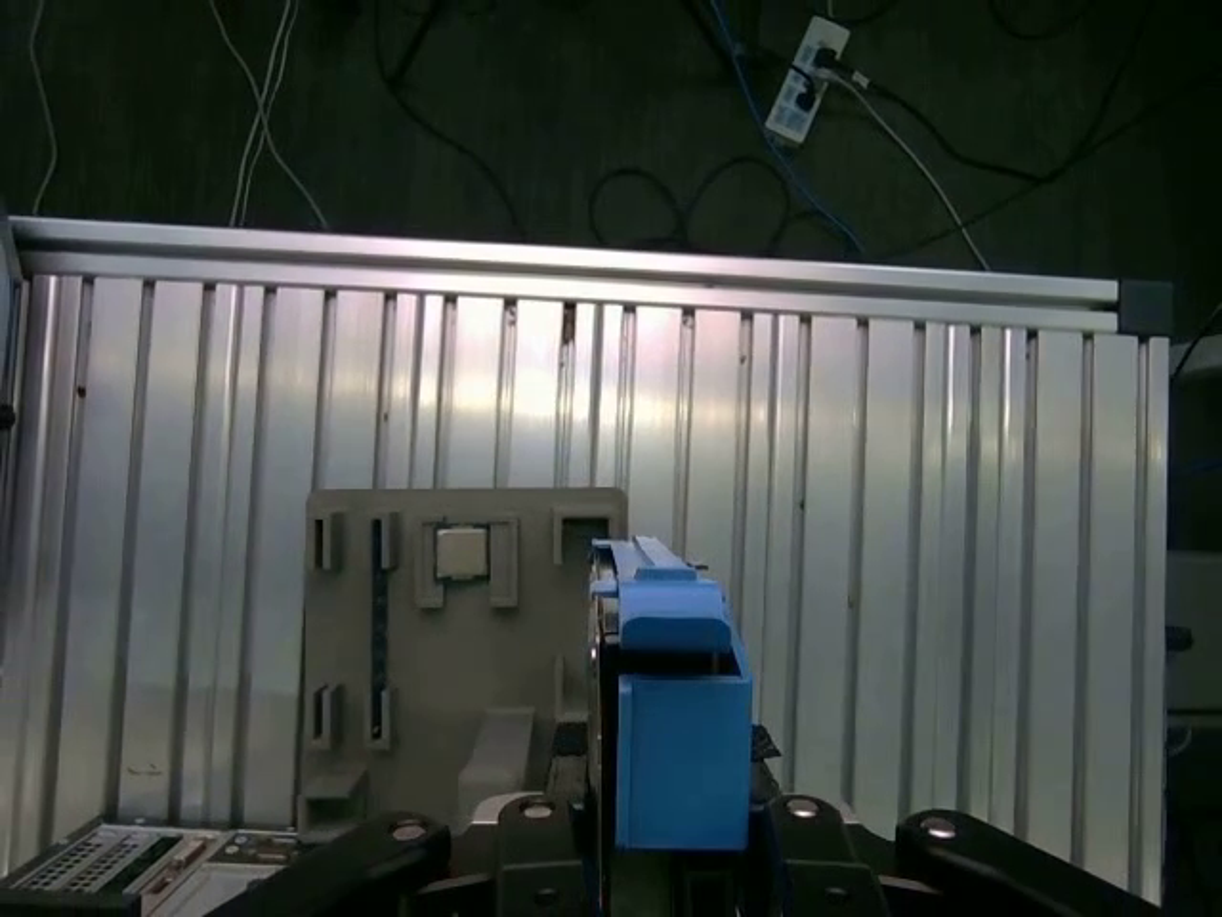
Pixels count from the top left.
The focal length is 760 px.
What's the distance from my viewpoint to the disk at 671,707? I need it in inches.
5

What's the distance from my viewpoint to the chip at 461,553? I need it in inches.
19

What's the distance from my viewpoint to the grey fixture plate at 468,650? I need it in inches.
19

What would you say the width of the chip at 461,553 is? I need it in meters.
0.03

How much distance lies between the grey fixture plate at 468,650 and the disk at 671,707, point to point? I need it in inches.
16

